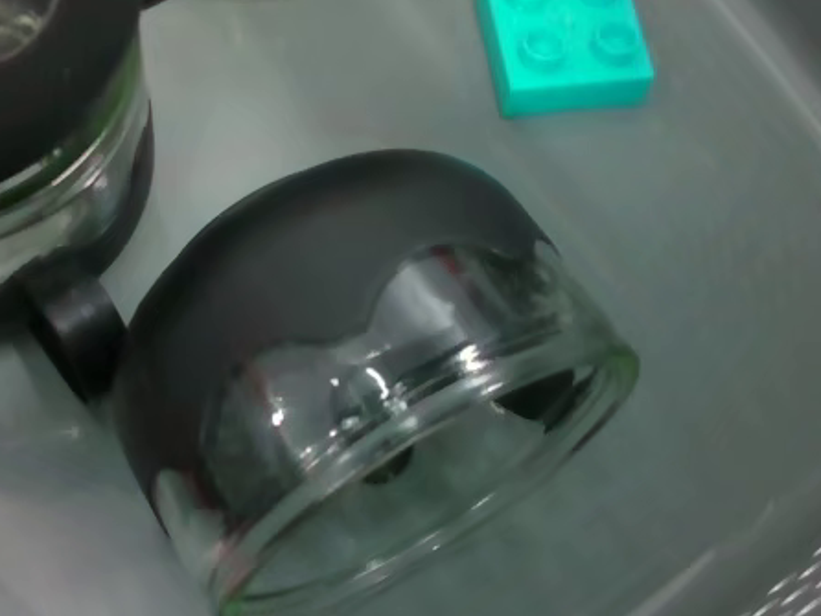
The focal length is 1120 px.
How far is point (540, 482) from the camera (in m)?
0.207
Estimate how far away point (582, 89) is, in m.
0.233
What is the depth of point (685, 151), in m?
0.236
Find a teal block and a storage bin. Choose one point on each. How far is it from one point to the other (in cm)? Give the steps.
Teal block: pixel (566, 43), depth ≈ 23.1 cm
Storage bin: pixel (797, 276), depth ≈ 22.7 cm
Gap across the image ≈ 6.7 cm
Depth gap = 23.1 - 22.7 = 0.4 cm
Straight-line distance = √(gap across the image² + depth gap²) = √(6.7² + 0.4²) = 6.7 cm
